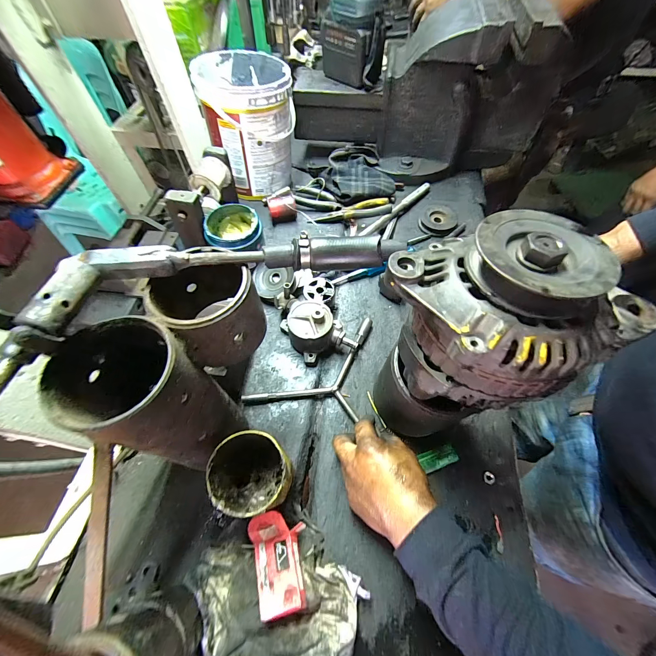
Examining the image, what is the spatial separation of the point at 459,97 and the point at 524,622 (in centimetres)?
75.3

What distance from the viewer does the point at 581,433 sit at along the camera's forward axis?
0.43 metres

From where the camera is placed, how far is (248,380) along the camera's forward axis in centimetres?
44.9

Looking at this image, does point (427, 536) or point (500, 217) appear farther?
point (427, 536)

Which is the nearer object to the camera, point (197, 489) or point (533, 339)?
point (533, 339)

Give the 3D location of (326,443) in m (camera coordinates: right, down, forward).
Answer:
(-0.002, 0.159, 0.407)

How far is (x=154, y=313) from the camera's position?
23.4cm

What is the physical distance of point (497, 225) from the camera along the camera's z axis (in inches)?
8.36

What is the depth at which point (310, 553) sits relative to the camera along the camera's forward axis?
1.075 feet

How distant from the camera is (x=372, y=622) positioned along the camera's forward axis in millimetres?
319

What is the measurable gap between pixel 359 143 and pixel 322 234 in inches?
10.20

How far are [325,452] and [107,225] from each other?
1.30m

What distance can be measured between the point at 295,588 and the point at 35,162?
73.4 cm

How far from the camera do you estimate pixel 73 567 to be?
330mm

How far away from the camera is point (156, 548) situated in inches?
13.32

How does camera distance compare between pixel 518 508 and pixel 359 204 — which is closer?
pixel 518 508

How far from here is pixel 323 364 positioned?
0.47 m

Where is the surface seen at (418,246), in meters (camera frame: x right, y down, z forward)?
(0.182, -0.162, 0.590)

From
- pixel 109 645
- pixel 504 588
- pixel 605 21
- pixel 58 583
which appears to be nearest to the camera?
pixel 109 645

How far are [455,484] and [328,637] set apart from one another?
220mm

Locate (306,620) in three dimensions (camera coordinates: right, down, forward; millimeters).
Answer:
(-22, 306, 310)

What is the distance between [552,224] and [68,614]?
0.57 meters

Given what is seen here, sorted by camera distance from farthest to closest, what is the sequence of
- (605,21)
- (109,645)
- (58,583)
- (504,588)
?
(605,21) → (58,583) → (504,588) → (109,645)
